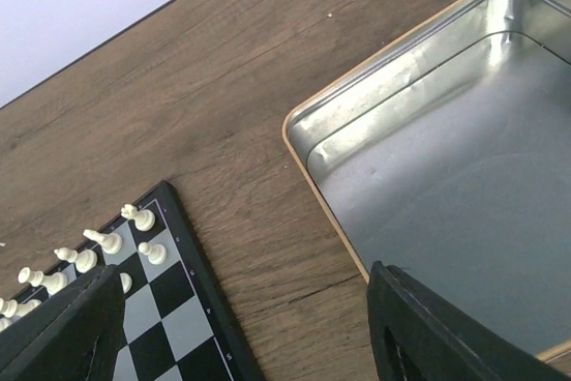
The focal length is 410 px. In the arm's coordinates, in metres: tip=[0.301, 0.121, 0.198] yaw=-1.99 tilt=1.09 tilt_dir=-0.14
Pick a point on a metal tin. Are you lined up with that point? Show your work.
Metal tin: at (447, 187)
Where the gripper would land if lowered straight down: (389, 362)
Gap right in the image ≈ 0.055 m
Gap up in the image ≈ 0.099 m
Image right, in the arm's axes = (cos(yaw), sin(yaw)) = (cos(-1.99), sin(-1.99)) = (-0.407, -0.913)
Image up, in the arm's axes = (-sin(yaw), cos(yaw)) = (0.913, -0.407)
Move = gap right × image right + gap up × image up = 0.055 × (-0.407, -0.913) + 0.099 × (0.913, -0.407) = (0.068, -0.091) m
Goal = tip + move = (0.301, 0.121) + (0.068, -0.091) = (0.369, 0.030) m
Length of the move = √(0.068² + (-0.091)²) = 0.114 m
Lined up (within 0.02 m)? 0.114 ≥ 0.02, so no
